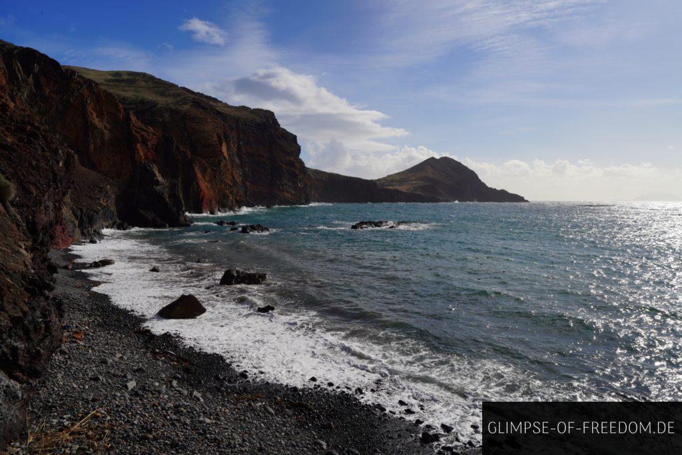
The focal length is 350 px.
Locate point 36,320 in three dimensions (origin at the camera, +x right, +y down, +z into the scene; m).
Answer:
(-6.53, 1.99, 7.59)

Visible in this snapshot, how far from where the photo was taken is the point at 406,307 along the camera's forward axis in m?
16.9

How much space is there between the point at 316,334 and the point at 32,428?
854cm

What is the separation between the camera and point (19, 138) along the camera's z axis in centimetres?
1326

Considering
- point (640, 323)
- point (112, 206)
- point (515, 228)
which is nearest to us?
point (640, 323)

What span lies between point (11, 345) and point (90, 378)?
221 cm

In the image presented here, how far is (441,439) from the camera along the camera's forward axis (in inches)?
309

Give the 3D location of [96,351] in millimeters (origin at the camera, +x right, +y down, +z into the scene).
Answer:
(-6940, 3513, 10023)

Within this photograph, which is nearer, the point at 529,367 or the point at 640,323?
the point at 529,367

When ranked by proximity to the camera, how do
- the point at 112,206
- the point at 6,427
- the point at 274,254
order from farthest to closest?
the point at 112,206
the point at 274,254
the point at 6,427

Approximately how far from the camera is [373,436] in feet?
25.8

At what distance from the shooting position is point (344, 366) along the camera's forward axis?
10.9m

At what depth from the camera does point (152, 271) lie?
2231 centimetres

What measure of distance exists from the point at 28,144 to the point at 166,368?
10.5 metres

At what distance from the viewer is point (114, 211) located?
46.3m

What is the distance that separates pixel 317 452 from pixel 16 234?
27.7 feet

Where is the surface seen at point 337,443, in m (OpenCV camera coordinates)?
(-0.08, 4.63, 7.59)

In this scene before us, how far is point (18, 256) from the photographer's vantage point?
7992 mm

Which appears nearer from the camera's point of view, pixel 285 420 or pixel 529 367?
pixel 285 420

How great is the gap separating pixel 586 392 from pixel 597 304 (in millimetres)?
10298

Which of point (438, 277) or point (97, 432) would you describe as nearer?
point (97, 432)

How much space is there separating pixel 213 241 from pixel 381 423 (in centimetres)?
3385

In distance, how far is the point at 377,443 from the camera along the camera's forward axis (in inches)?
302
